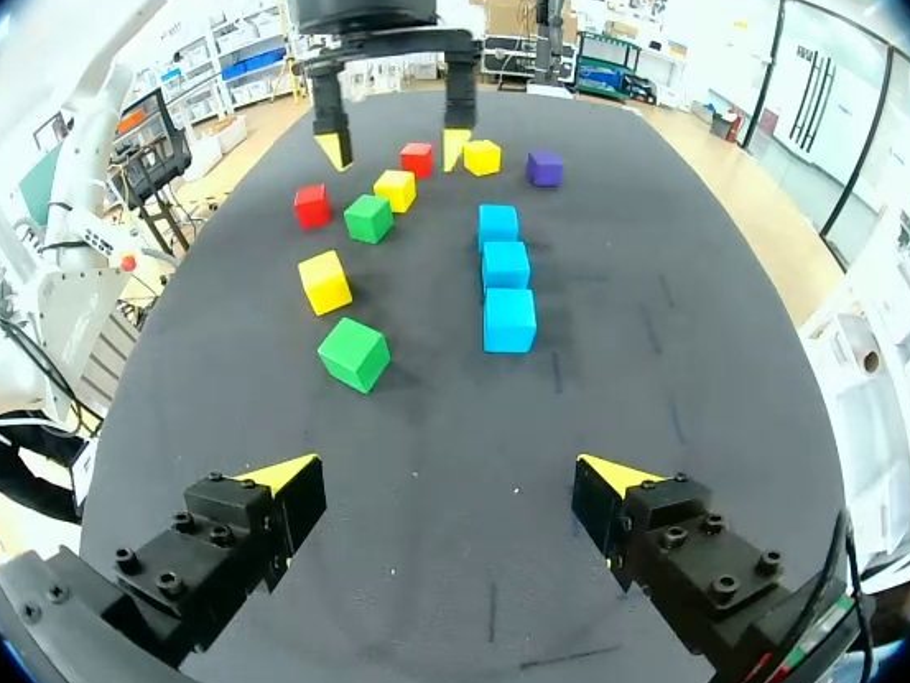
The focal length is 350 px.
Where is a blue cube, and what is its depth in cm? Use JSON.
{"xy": [507, 308], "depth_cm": 21.1}
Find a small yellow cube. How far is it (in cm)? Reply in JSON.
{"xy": [325, 280], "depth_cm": 22.6}
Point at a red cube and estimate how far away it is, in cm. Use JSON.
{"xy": [415, 157], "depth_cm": 33.3}
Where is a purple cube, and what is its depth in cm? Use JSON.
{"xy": [543, 165], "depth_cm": 32.4}
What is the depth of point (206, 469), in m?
0.175
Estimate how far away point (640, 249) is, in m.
0.292
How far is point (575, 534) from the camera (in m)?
0.162
